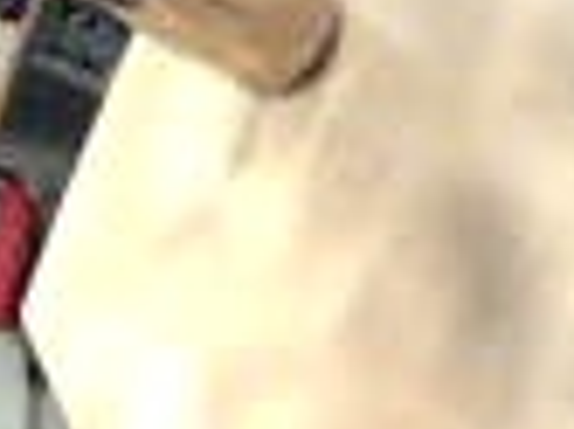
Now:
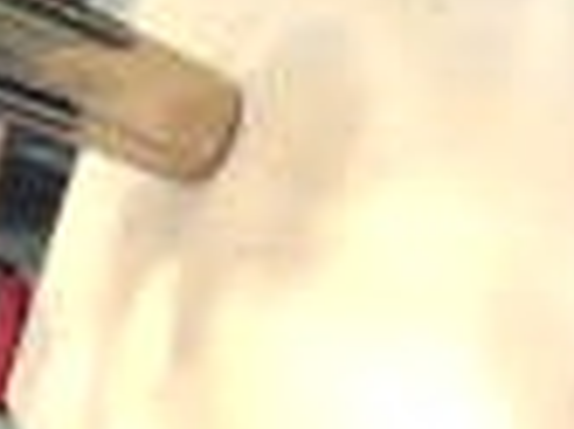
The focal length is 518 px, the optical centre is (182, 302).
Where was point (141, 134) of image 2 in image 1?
[237, 28]
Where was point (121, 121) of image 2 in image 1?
[216, 9]
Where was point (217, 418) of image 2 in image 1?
[301, 357]
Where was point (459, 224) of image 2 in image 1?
out of view
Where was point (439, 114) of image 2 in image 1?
out of view
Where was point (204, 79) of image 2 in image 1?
out of view
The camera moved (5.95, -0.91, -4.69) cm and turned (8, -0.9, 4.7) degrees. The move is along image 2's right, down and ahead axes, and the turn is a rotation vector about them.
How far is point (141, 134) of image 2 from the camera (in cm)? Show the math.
In image 1: (237, 28)
Lens distortion: too large to triangulate
Depth ≈ 38.6 cm
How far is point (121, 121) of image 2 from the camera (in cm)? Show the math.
In image 1: (216, 9)
Lens distortion: too large to triangulate
Depth ≈ 37.7 cm
